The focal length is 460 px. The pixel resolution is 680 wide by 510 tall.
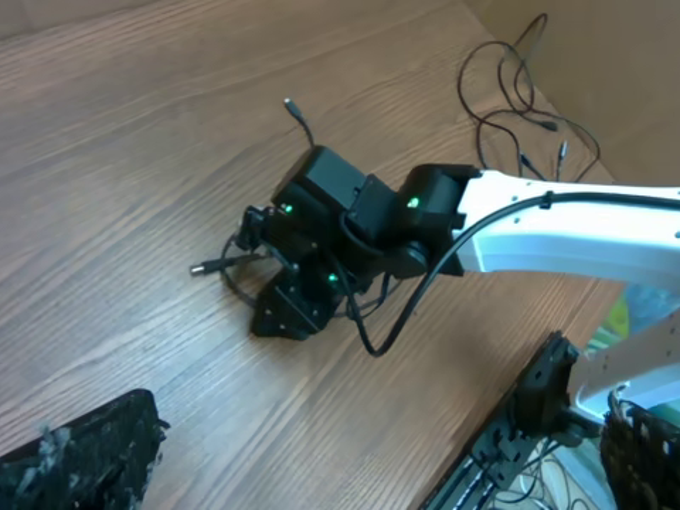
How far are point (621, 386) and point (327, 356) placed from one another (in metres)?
0.322

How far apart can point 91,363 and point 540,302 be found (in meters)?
0.613

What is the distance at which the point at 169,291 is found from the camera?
21.25 inches

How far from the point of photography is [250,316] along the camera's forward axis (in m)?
0.557

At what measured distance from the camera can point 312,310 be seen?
0.456 metres

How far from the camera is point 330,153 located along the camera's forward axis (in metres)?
0.376

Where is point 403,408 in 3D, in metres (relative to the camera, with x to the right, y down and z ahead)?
(0.080, 0.193, 0.573)

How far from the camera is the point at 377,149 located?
28.14 inches

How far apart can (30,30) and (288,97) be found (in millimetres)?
319

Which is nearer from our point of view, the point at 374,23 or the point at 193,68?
the point at 193,68

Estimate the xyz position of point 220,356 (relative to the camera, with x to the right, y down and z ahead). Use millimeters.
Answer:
(-132, 113, 530)

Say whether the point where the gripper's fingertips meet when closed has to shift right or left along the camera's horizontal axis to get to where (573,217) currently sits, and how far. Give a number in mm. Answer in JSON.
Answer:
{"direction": "right", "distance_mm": 143}

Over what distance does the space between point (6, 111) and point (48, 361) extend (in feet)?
0.963

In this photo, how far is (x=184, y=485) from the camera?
474mm

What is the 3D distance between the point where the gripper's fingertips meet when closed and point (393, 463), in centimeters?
50.2

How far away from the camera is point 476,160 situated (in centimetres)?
77.8

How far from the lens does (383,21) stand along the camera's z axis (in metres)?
0.828

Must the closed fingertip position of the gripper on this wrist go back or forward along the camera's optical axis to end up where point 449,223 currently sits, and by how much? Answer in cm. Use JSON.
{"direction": "forward", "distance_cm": 22.6}

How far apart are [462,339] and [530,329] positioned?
5.07 inches

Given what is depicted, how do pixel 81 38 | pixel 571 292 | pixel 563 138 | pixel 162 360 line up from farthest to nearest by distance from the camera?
pixel 563 138, pixel 571 292, pixel 81 38, pixel 162 360

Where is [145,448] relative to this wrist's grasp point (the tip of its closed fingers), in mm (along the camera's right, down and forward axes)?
(-47, 5, 0)

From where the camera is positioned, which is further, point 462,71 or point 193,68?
point 462,71

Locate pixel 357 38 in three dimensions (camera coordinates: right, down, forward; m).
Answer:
(0.032, -0.372, 0.791)

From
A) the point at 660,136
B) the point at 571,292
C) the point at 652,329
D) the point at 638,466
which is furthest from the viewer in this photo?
the point at 660,136

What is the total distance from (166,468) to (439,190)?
384 mm

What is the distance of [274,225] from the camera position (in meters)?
0.444
